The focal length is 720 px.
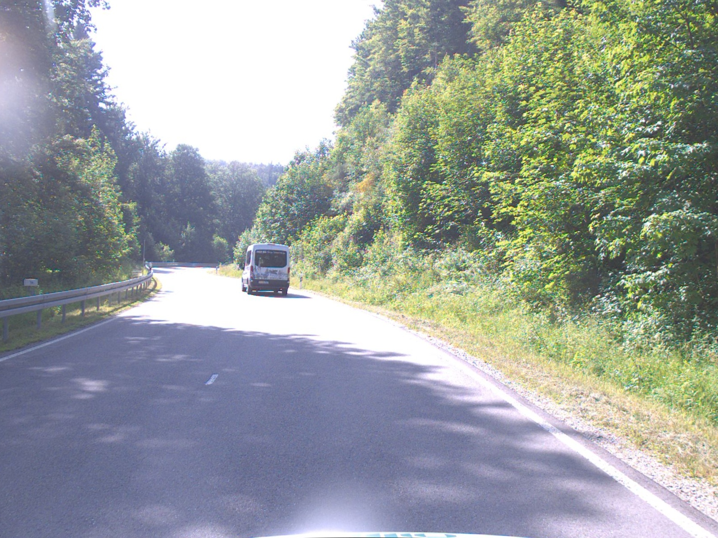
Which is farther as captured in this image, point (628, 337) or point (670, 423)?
point (628, 337)

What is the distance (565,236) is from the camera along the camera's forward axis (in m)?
18.4

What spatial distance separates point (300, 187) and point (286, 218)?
379 centimetres

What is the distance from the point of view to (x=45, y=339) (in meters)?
14.6

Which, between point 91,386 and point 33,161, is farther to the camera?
point 33,161

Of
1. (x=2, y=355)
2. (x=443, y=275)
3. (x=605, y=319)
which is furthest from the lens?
(x=443, y=275)

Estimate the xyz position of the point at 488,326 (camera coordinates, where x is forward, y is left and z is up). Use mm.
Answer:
(19334, -3440, -1456)

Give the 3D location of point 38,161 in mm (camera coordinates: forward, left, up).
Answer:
(46023, 20317, 6505)

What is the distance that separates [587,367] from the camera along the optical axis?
12224mm

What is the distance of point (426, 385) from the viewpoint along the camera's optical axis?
31.4 feet

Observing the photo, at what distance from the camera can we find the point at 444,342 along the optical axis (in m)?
15.0

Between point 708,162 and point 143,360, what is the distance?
32.0 ft

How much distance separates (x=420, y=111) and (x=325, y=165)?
40288 mm

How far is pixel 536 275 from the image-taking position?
1769 centimetres

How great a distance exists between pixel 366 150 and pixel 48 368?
176 feet

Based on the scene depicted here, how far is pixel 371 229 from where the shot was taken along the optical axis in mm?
50532

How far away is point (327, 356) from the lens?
12.4 metres

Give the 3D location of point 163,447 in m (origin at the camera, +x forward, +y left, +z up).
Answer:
(6.16, 1.66, -1.44)

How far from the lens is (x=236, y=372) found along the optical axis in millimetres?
10299

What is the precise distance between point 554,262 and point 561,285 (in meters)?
1.80

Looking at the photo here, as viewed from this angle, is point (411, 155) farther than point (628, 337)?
Yes

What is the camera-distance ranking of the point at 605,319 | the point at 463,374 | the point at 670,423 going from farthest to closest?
the point at 605,319, the point at 463,374, the point at 670,423

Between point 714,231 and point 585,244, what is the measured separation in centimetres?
669
